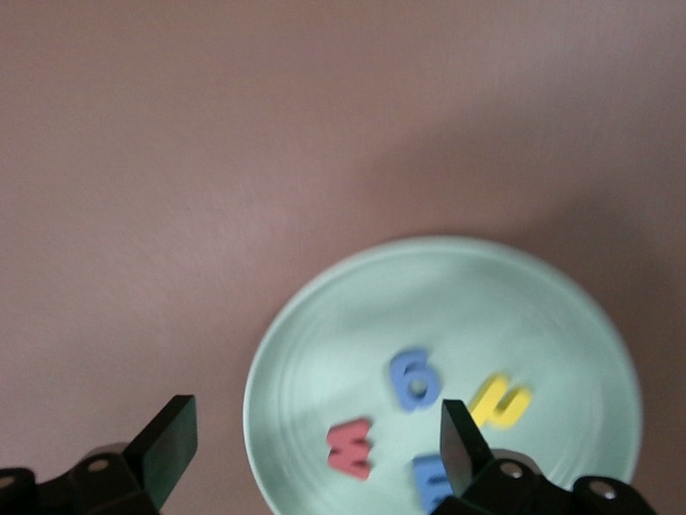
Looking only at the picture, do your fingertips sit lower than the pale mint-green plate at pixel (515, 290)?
Yes.
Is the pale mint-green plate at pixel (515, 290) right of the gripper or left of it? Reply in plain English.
Relative to the gripper, the pale mint-green plate at pixel (515, 290) is on the right.
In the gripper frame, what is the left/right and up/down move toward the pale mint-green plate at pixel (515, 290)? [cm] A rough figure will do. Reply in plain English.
In the tool frame, pointing the fingers straight at the pale mint-green plate at pixel (515, 290) calls for a shift of 10 centimetres to the right and 4 centimetres up.
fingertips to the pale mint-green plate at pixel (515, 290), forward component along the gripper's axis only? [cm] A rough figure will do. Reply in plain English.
The approach depth from the fingertips to the pale mint-green plate at pixel (515, 290) is about 5 centimetres.
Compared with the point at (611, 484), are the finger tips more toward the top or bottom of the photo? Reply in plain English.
The finger tips are closer to the top edge than the point at (611, 484).
